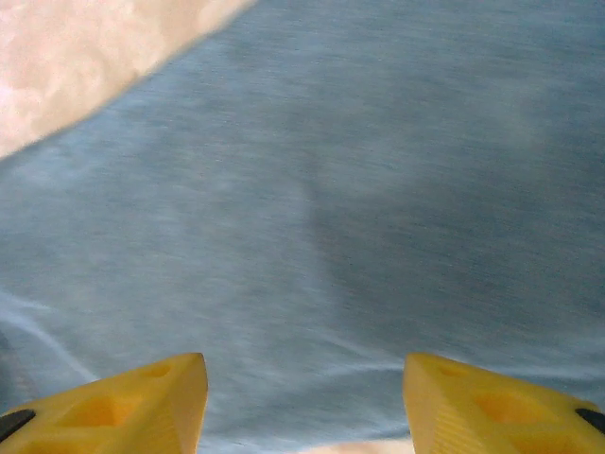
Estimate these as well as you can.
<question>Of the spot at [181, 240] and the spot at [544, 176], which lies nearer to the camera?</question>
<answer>the spot at [544, 176]</answer>
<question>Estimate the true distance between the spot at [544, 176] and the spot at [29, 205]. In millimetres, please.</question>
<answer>about 291 millimetres</answer>
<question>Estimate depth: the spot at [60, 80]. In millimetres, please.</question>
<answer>about 208 millimetres</answer>
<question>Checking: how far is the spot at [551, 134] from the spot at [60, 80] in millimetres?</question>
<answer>about 242 millimetres</answer>
